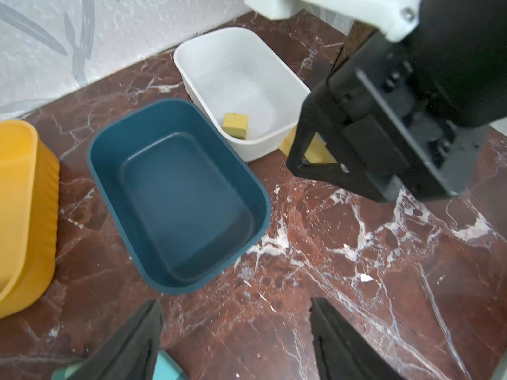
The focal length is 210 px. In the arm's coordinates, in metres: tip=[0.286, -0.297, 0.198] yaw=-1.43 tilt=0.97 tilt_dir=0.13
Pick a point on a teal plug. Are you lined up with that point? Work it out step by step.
Teal plug: pixel (167, 369)
Going straight down, the gripper lands at: (231, 312)
Offset right in the picture ≈ -0.064 m
Offset up in the picture ≈ -0.048 m
Picture right, in the arm's axes = (cos(yaw), sin(yaw)) = (cos(-1.43), sin(-1.43)) = (0.140, -0.990)
Picture up, in the arm's axes = (-sin(yaw), cos(yaw)) = (0.990, 0.140)
Move = offset right × picture right + offset up × picture up = -0.064 × (0.140, -0.990) + (-0.048) × (0.990, 0.140) = (-0.056, 0.057) m
Goal = tip + move = (0.286, -0.297) + (-0.056, 0.057) = (0.230, -0.240) m
Distance to move = √((-0.056)² + 0.057²) = 0.080 m
Lined up (within 0.02 m)? 0.080 ≥ 0.02, so no
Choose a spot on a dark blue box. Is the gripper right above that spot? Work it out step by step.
Dark blue box: pixel (97, 164)
Going straight down, the gripper lands at: (231, 312)
Offset right in the picture ≈ -0.180 m
Offset up in the picture ≈ 0.162 m
Picture right, in the arm's axes = (cos(yaw), sin(yaw)) = (cos(-1.43), sin(-1.43)) = (0.140, -0.990)
Picture up, in the arm's axes = (-sin(yaw), cos(yaw)) = (0.990, 0.140)
Move = offset right × picture right + offset up × picture up = -0.180 × (0.140, -0.990) + 0.162 × (0.990, 0.140) = (0.135, 0.201) m
Goal = tip + move = (0.286, -0.297) + (0.135, 0.201) = (0.421, -0.096) m
Distance to move = √(0.135² + 0.201²) = 0.242 m
Lined up (within 0.02 m)? 0.242 ≥ 0.02, so no
